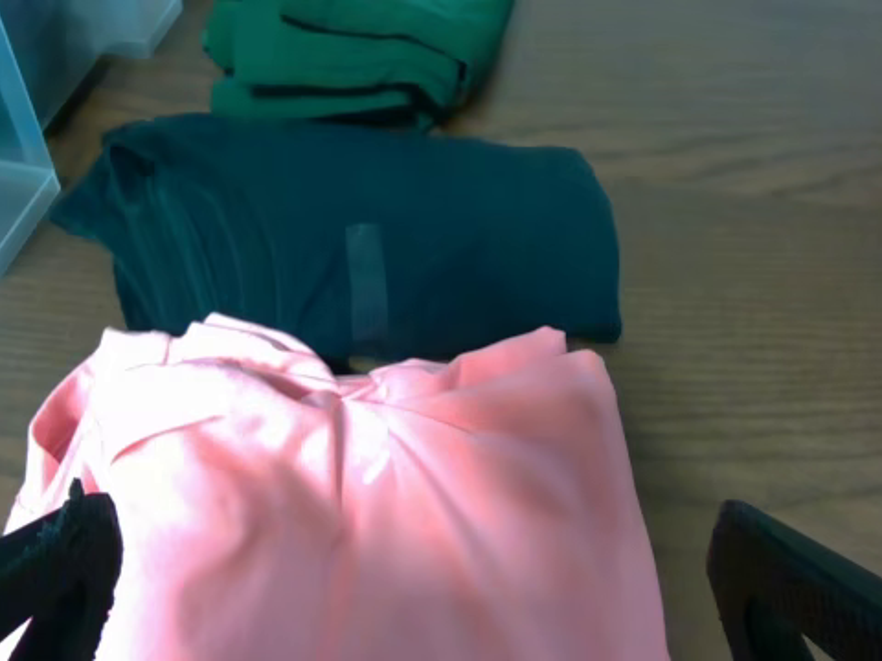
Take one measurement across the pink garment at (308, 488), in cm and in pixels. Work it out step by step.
True size ≈ 17.5 cm
Endpoints: (22, 488), (633, 488)
Apparent size = 633 - 22 = 611 px
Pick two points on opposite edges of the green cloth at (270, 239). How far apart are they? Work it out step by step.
True size ≈ 23.0 cm
Endpoints: (52, 217), (616, 275)
Apparent size = √((616 - 52)² + (275 - 217)²) = 567 px
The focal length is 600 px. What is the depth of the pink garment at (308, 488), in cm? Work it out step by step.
Distance from the camera = focal length × true size / apparent size = 600 × 17.5 / 611 = 17.2 cm
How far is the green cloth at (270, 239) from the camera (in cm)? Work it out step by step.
Distance from the camera = focal length × true size / apparent size = 600 × 23.0 / 567 = 24.3 cm
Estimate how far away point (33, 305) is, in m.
0.23
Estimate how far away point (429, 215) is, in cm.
23.0
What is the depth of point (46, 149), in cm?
25.5
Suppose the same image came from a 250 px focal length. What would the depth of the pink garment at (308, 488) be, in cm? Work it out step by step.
Distance from the camera = focal length × true size / apparent size = 250 × 17.5 / 611 = 7.2 cm
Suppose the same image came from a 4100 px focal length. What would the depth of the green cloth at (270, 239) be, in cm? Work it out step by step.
Distance from the camera = focal length × true size / apparent size = 4100 × 23.0 / 567 = 166.3 cm
